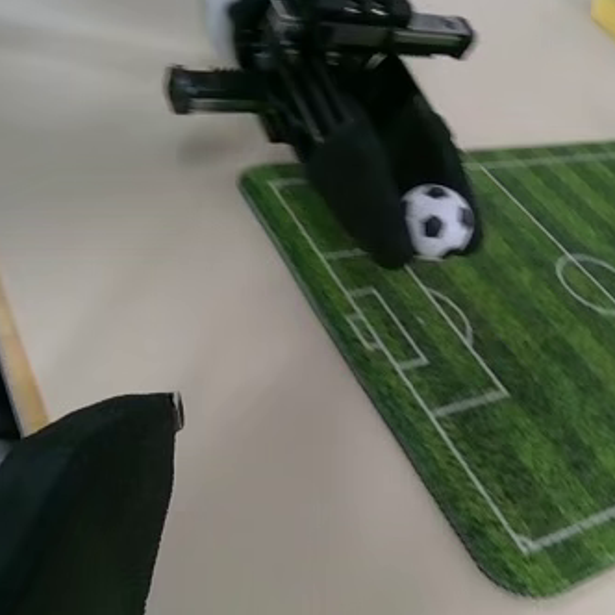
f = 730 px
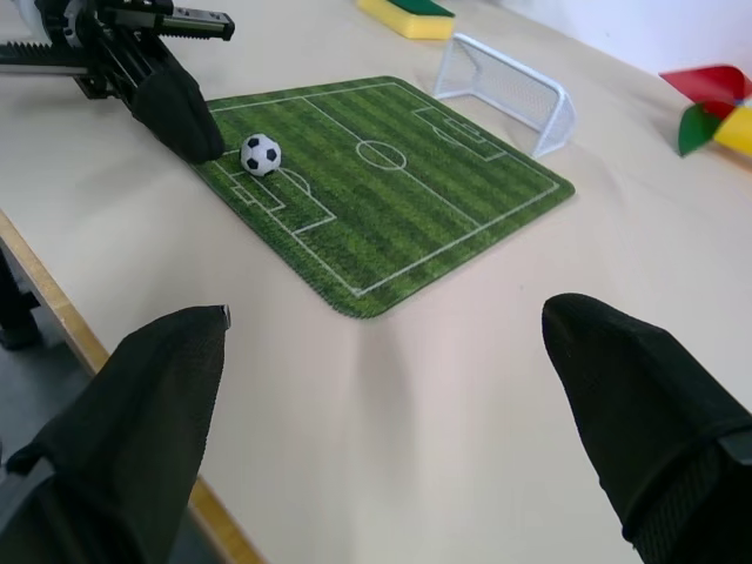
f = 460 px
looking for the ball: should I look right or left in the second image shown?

left

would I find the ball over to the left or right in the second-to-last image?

right

